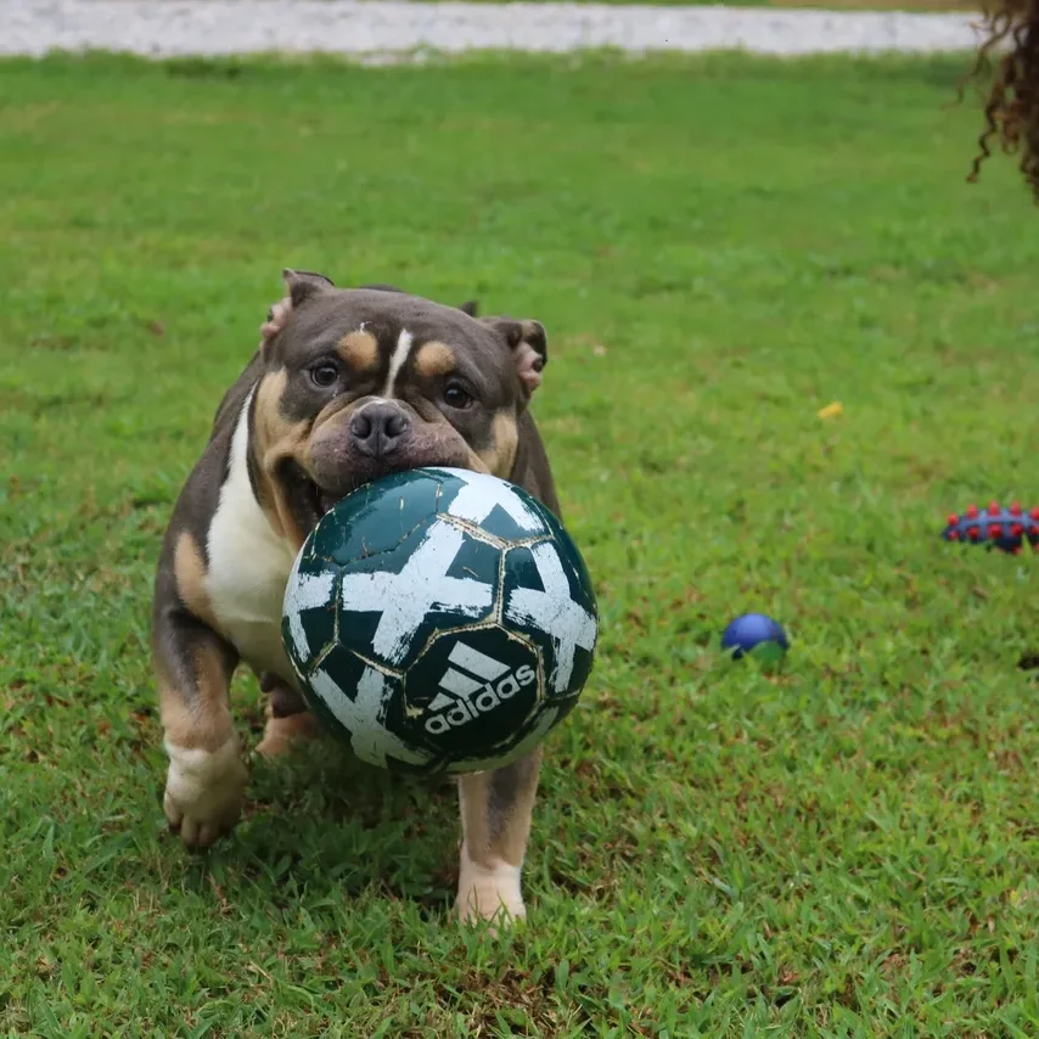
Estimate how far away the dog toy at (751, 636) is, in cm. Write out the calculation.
Opposite edges: (720, 641), (788, 641)
Physical size ≈ 23.4 cm
Apparent size = 788 - 720 = 68 px
Focal length ≈ 1440 px
Depth = focal length · physical size / apparent size = 1440 · 23.4 / 68 = 495.5 cm
